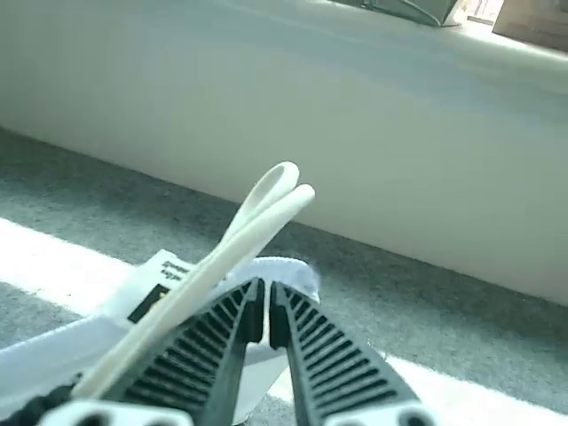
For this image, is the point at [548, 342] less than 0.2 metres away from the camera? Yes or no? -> No
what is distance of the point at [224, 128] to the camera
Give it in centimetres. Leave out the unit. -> 51.1
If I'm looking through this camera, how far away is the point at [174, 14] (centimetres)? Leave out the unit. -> 45.4
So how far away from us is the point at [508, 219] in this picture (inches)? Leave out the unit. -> 18.3
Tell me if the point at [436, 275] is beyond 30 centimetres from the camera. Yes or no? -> Yes
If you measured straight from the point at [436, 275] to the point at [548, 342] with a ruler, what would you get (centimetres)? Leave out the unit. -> 13.3
